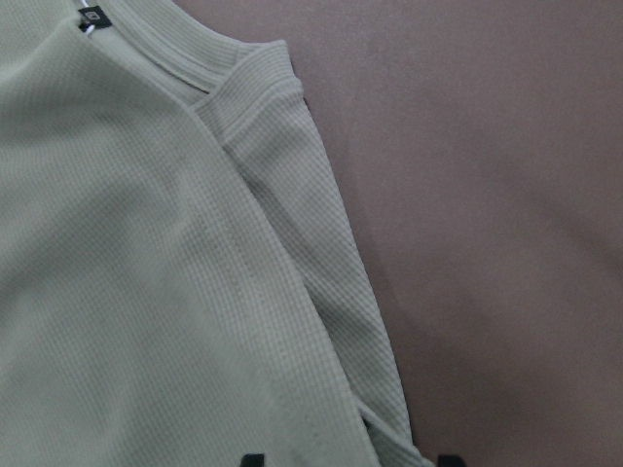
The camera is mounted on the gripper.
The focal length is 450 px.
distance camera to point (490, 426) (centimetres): 14.6
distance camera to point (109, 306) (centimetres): 18.0
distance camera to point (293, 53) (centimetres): 18.3
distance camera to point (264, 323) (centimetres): 16.1
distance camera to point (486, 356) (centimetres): 14.9
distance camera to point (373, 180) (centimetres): 16.7
